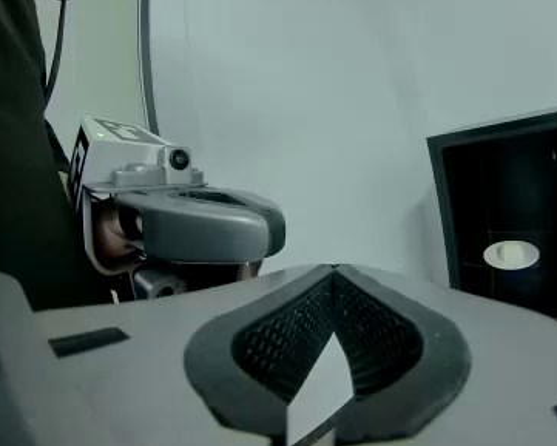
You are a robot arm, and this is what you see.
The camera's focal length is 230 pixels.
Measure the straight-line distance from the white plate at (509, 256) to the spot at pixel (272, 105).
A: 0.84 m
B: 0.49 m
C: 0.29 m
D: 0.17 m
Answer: A
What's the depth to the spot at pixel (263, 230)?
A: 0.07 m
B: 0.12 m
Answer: B
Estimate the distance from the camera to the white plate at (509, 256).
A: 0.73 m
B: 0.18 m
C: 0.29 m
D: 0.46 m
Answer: D
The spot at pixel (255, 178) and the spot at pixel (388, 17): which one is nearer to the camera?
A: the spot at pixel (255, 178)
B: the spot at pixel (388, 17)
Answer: A
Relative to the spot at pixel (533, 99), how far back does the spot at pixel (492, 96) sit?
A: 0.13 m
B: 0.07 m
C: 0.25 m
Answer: A
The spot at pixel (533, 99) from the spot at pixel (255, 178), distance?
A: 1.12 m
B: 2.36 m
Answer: A
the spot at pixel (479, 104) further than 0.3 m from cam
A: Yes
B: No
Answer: A
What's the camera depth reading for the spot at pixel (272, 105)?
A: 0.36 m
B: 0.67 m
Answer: B
